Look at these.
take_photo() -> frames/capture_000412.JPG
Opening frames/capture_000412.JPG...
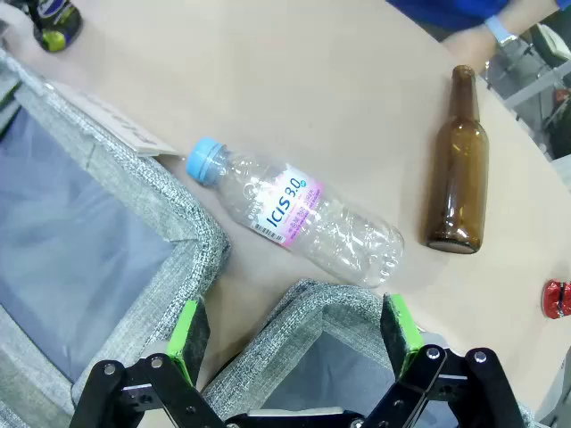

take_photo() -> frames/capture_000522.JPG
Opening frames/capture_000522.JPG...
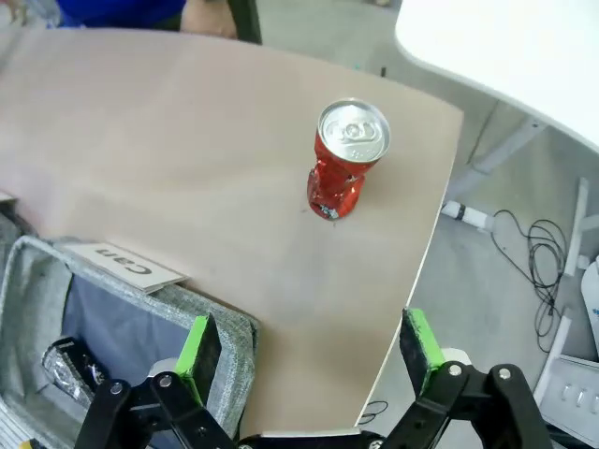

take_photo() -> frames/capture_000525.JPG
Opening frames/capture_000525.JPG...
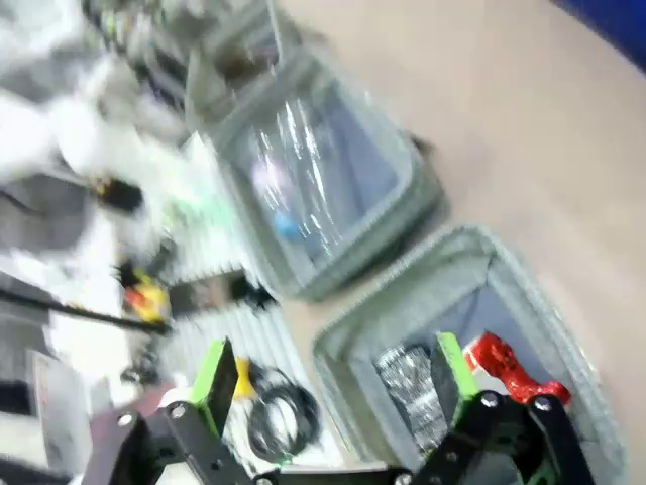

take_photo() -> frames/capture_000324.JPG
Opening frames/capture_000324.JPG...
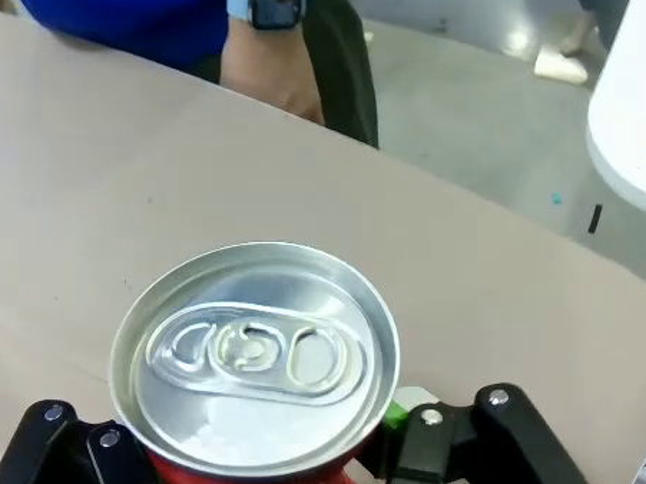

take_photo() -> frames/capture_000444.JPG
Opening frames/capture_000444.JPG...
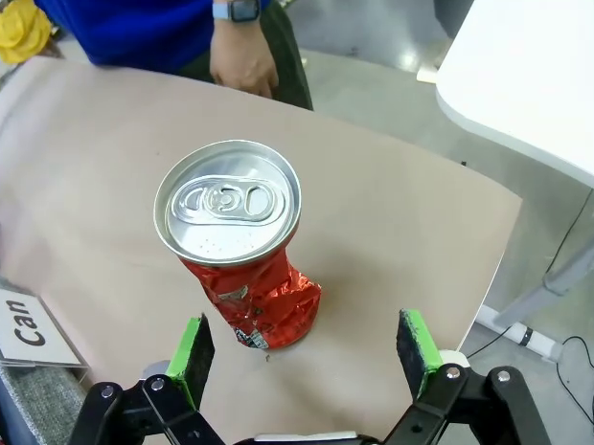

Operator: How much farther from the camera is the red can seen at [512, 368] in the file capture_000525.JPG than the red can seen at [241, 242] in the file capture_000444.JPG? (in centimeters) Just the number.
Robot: 18.4
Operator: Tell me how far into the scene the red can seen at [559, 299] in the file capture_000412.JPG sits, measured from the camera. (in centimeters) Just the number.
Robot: 27.4
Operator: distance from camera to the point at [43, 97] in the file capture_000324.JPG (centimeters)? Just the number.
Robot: 42.8
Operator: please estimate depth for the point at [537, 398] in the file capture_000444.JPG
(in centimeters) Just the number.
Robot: 82.6
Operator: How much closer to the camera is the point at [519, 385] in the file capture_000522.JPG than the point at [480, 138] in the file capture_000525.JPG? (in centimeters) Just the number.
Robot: 32.5
